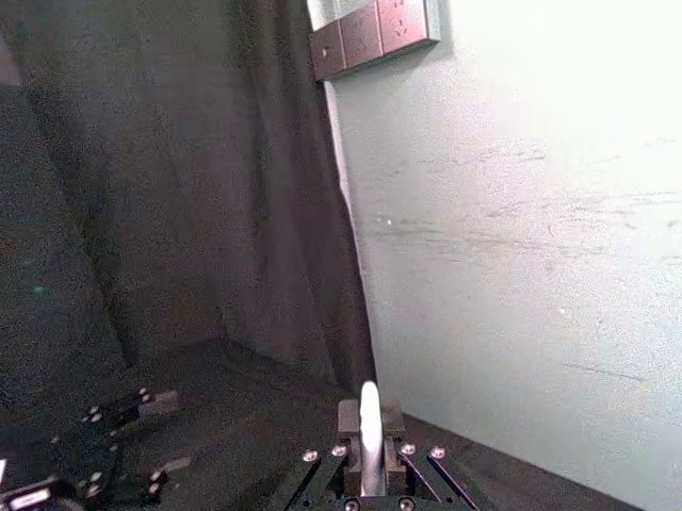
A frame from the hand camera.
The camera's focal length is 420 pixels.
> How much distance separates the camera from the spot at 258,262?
Roughly 87.8 cm
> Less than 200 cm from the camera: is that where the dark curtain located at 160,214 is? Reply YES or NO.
YES
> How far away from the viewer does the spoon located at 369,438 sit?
Roughly 14.0 cm
